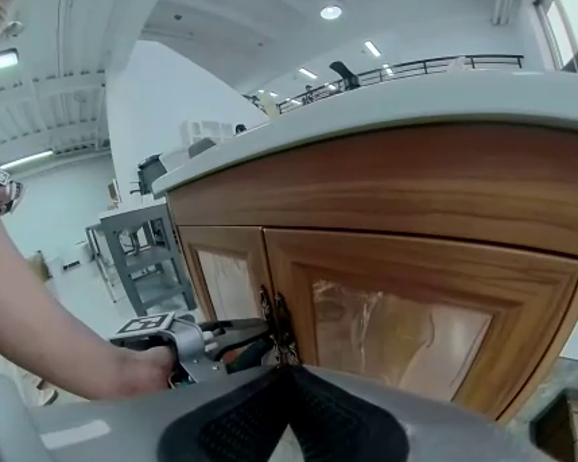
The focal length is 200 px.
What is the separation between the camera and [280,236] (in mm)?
203

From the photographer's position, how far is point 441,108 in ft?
0.290

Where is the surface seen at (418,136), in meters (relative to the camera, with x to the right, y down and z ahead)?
(0.077, -0.060, 0.109)

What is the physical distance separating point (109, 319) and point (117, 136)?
6.746ft

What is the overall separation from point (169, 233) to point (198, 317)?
0.531 m

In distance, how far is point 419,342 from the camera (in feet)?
0.443

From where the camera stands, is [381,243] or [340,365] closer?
[381,243]

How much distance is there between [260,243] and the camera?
0.227 m

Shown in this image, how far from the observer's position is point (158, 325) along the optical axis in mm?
168

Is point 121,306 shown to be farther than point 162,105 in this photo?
No

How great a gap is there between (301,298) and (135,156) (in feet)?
9.535

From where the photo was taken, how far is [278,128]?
15.6 cm

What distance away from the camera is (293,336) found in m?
0.234

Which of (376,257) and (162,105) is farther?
(162,105)

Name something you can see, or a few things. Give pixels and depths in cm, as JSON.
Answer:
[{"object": "white sink counter", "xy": [398, 97], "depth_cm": 10.0}]

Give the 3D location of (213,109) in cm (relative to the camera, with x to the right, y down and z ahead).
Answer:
(-133.4, -221.8, 340.0)

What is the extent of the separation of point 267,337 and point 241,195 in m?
0.177

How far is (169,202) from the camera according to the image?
0.378 meters
